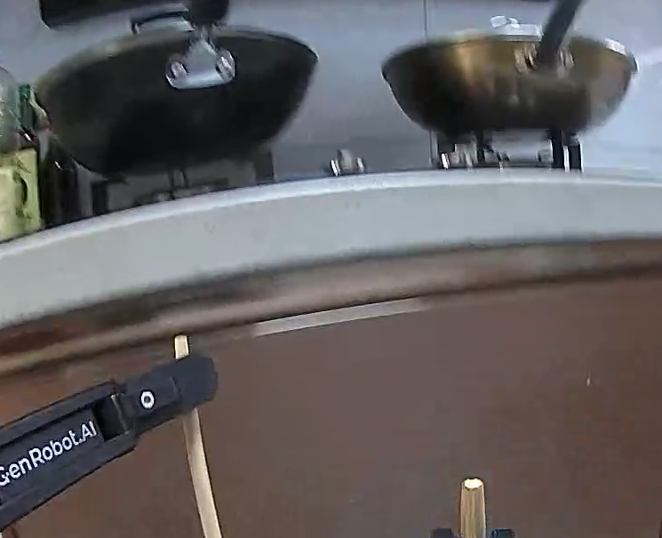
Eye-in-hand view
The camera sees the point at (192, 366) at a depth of 194 millimeters.
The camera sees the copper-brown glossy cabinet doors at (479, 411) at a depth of 366 millimeters.
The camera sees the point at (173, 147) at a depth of 543 millimeters.
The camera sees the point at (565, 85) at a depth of 551 millimeters.
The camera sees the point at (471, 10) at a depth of 915 millimeters.
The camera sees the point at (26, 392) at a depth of 307 millimeters.
